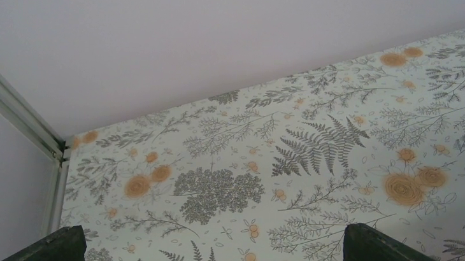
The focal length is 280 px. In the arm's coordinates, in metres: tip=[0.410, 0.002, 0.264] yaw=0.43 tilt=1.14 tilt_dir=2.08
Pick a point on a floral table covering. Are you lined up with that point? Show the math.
Floral table covering: pixel (220, 187)
Where the gripper would land if lowered straight down: below the image
Error right in the image ≈ -0.030 m
Error up in the image ≈ 0.169 m
Image right, in the arm's axes = (cos(yaw), sin(yaw)) = (cos(0.43), sin(0.43)) = (0.909, 0.417)
Image up, in the arm's axes = (-sin(yaw), cos(yaw)) = (-0.417, 0.909)
Move = error right × image right + error up × image up = -0.030 × (0.909, 0.417) + 0.169 × (-0.417, 0.909) = (-0.098, 0.141) m
Target = tip + move = (0.410, 0.002) + (-0.098, 0.141) = (0.312, 0.143) m
Distance to move = √((-0.098)² + 0.141²) = 0.172 m
Lined up (within 0.02 m)? 0.172 ≥ 0.02, so no
